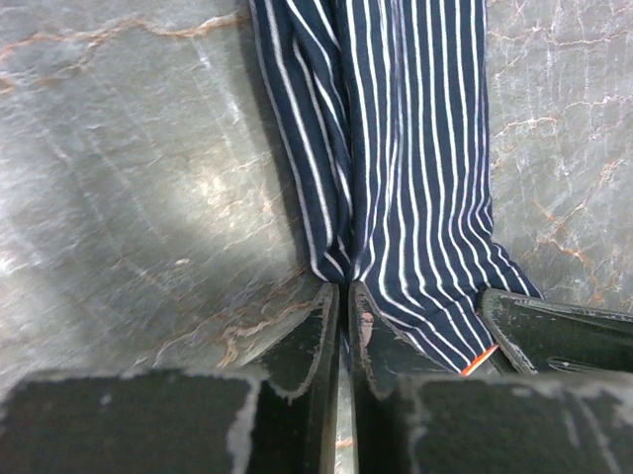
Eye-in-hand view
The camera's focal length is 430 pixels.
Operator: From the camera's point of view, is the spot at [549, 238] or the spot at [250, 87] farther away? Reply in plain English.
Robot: the spot at [549, 238]
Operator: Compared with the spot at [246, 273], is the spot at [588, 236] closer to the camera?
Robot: no
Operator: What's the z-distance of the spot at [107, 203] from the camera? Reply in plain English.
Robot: Maybe 11.4 centimeters.
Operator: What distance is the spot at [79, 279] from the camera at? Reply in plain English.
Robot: Roughly 11.4 centimeters.
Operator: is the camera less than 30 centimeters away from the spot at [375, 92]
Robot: yes
